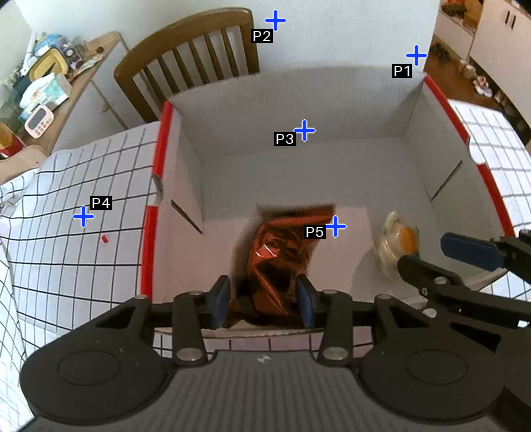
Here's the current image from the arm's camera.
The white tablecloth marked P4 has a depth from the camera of 12.0 in.
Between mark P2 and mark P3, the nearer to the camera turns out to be mark P3.
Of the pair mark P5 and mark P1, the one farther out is mark P1.
